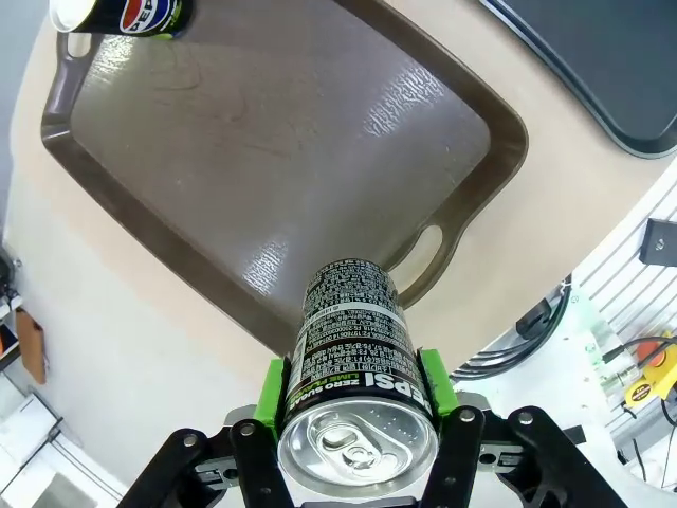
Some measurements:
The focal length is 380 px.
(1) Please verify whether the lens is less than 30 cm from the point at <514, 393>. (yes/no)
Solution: no
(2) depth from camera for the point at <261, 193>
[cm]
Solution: 31.1
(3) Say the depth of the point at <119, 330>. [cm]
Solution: 165.2
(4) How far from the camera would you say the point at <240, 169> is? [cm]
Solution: 30.6
